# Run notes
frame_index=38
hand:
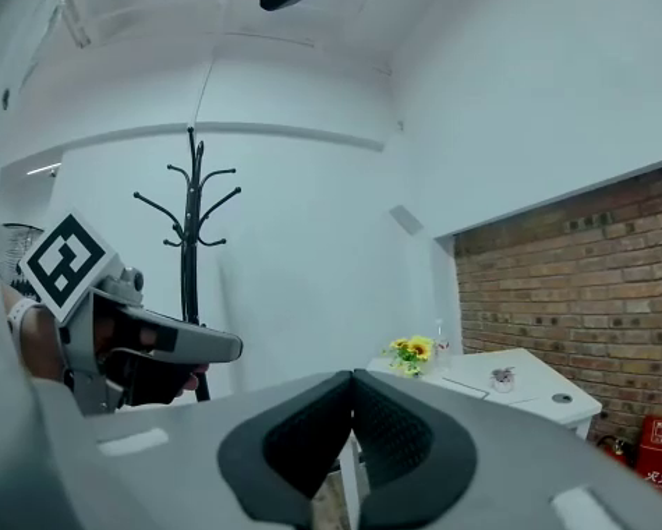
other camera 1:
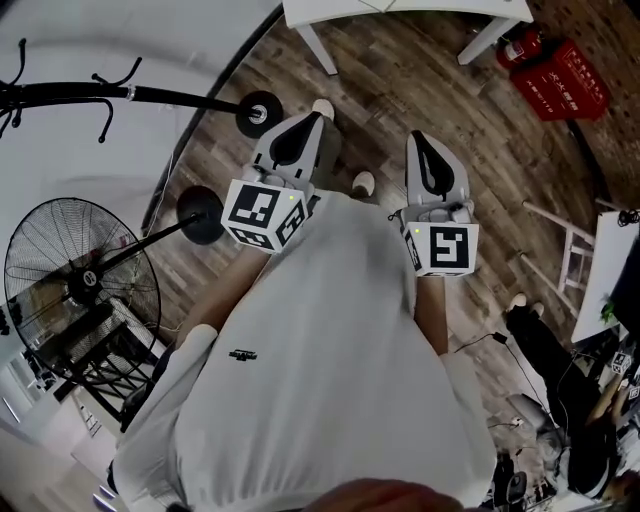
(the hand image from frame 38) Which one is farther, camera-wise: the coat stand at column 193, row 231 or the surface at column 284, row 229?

The surface at column 284, row 229

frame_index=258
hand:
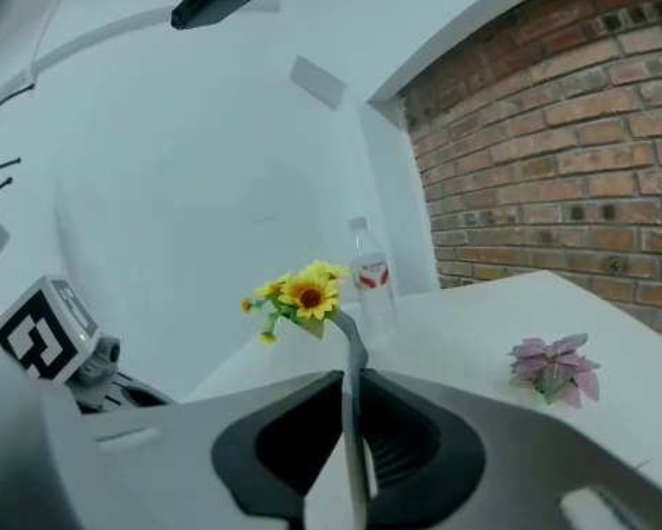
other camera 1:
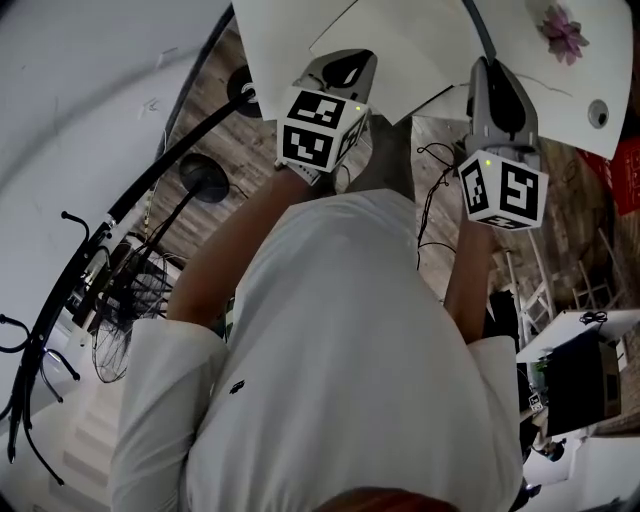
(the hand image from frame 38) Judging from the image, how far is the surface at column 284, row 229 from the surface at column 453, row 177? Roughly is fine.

About 99 cm

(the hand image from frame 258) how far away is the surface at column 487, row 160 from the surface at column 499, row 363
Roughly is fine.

About 56 cm

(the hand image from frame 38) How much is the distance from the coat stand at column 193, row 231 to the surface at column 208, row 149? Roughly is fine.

About 72 cm

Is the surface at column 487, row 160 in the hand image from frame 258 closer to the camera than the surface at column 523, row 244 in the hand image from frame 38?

Yes

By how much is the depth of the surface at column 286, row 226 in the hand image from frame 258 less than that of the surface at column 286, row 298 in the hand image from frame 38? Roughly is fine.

33 cm

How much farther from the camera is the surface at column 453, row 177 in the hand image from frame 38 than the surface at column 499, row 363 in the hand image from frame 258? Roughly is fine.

80 cm

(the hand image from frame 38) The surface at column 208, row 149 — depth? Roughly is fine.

About 106 cm

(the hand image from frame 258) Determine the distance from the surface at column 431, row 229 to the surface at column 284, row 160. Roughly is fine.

About 62 cm

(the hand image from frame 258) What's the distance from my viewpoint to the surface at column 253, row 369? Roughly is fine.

About 39 cm

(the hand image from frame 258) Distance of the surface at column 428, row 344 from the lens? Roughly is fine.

About 32 cm

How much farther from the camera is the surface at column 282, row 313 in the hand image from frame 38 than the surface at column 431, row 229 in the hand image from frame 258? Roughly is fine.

30 cm

